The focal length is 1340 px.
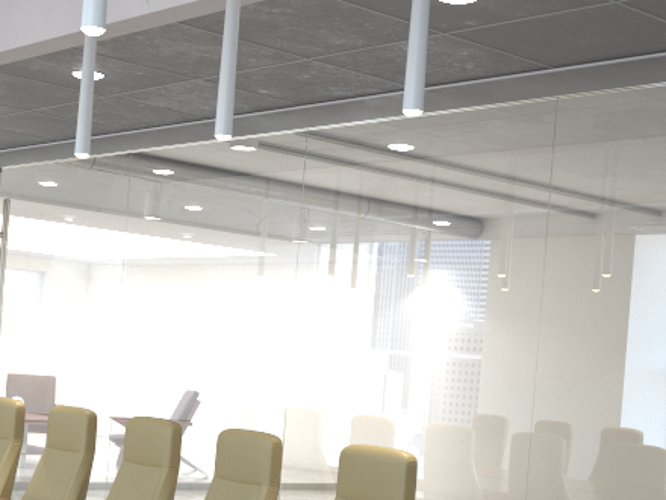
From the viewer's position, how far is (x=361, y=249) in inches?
344

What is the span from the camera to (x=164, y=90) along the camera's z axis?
29.4 feet

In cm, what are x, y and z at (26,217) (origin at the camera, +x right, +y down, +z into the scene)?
(-269, -30, 1166)

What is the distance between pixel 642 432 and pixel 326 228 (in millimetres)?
2693

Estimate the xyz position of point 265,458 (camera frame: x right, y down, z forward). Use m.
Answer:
(-0.33, 1.02, 6.54)

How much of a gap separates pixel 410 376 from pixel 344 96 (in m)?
1.88

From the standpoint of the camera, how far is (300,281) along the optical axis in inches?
358

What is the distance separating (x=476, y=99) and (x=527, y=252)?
100 cm

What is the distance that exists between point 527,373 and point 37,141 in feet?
17.8

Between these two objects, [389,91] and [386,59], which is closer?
[386,59]

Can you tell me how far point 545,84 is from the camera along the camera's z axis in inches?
308

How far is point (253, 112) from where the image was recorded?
9.55 metres

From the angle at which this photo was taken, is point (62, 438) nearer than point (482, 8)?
No

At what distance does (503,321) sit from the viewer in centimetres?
787

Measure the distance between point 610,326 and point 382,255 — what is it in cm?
173

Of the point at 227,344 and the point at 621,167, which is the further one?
the point at 227,344

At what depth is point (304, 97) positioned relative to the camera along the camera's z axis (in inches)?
353

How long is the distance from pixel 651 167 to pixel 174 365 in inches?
160

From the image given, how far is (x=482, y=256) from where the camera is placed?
8.03m

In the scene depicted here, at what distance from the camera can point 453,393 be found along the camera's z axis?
8057mm

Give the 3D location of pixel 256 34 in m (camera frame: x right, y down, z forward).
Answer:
(-0.42, -1.15, 7.34)

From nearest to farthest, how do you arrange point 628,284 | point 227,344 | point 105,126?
point 628,284, point 227,344, point 105,126

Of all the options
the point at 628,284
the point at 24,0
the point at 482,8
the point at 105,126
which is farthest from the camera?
the point at 105,126
